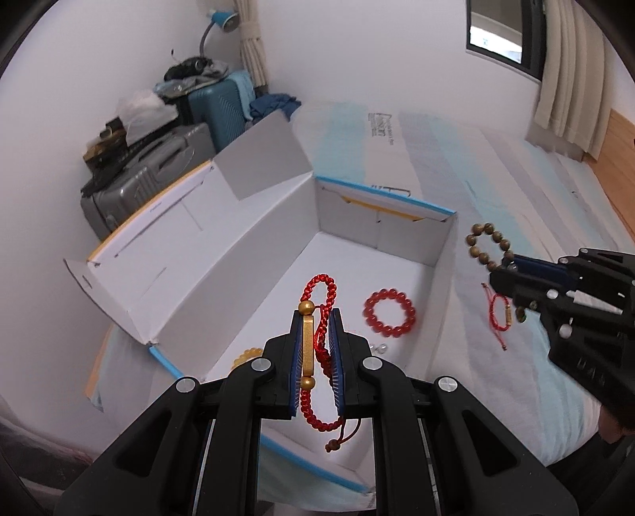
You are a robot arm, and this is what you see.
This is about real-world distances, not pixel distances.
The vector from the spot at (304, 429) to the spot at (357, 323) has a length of 16 cm.
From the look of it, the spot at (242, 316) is 32 cm from the camera.
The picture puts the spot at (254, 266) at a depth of 31 cm.
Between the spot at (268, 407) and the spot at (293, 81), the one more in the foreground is the spot at (268, 407).
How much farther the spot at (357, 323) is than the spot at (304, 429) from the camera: 9 cm.
